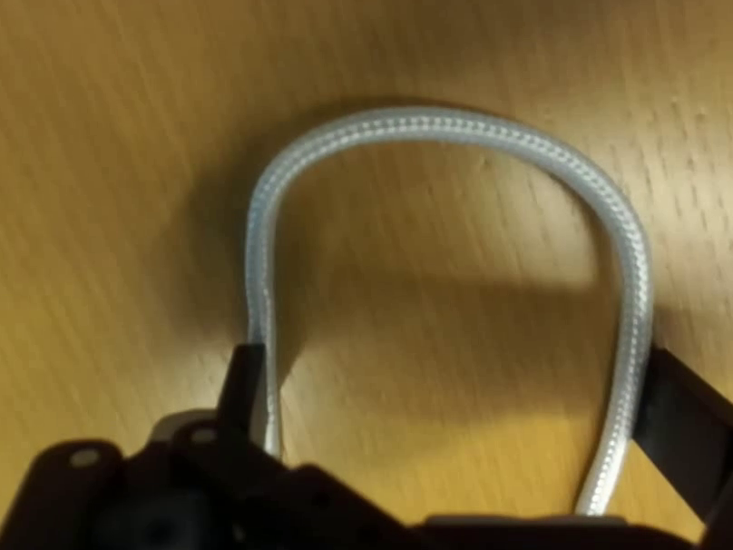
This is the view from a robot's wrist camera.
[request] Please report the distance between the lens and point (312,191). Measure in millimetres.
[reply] The depth is 148 millimetres.
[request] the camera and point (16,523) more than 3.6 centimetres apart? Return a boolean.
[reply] true
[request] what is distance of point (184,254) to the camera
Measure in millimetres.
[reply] Somewhere near 152 millimetres.
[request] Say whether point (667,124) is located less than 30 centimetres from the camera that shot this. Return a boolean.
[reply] true
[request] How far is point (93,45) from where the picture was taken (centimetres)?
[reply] The camera is 14 centimetres from point (93,45).
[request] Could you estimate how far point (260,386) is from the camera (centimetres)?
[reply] I'd estimate 14 centimetres.
